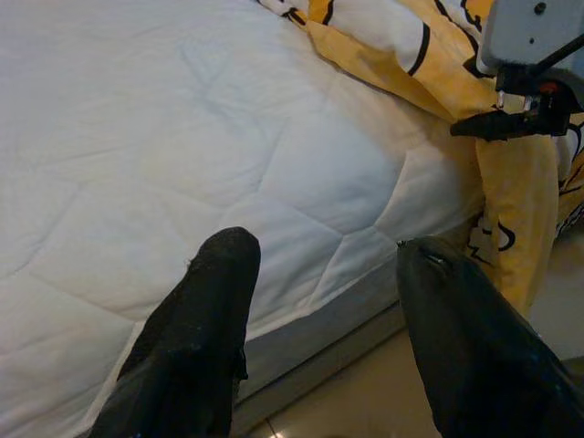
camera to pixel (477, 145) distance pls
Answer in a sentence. The picture puts pixel (477, 145) at a depth of 35.1 centimeters.
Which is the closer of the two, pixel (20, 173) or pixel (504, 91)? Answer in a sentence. Between pixel (20, 173) and pixel (504, 91), the lens is nearest to pixel (504, 91).
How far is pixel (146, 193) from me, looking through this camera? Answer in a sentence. In this image, the depth of pixel (146, 193) is roughly 31.8 centimeters.
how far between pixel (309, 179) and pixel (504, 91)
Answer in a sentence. distance from pixel (309, 179) to pixel (504, 91) is roughly 16.9 centimeters
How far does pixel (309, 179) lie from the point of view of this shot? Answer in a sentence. Measured from the camera, pixel (309, 179) is 34.3 centimeters away.
